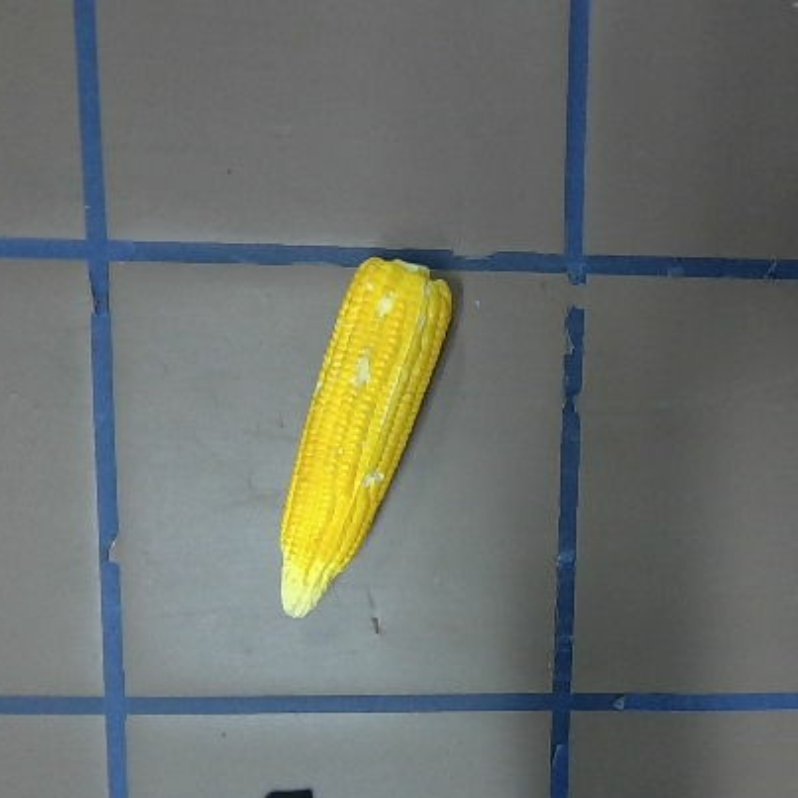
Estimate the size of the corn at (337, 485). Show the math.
Actual size ≈ 18.6 cm
Opposite edges: (294, 617), (411, 265)
Size in pixels = sqrt((411 - 294)^2 + (617 - 265)^2) = 371 px
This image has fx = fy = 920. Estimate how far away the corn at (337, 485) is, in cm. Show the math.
Depth = focal length * actual size / size in pixels = 920 * 18.6 / 371 = 46.1 cm
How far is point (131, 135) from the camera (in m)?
0.448
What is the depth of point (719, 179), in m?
0.472
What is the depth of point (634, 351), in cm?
48.3
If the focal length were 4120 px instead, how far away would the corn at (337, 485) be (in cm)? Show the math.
Depth = focal length * actual size / size in pixels = 4120 * 18.6 / 371 = 206.6 cm
